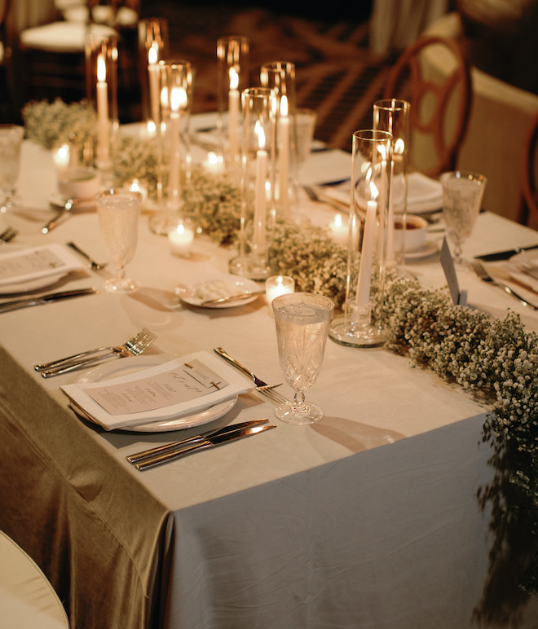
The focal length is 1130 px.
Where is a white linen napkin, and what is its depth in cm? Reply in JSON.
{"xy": [158, 392], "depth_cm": 156.8}
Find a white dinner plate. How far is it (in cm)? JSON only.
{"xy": [160, 424], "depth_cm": 151.0}
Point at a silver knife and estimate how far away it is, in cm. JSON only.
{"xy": [193, 439], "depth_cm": 149.9}
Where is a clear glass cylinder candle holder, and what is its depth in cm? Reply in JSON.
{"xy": [366, 242], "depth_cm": 171.2}
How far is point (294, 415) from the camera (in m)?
1.559
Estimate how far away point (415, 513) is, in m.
1.571
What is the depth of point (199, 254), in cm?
214.7
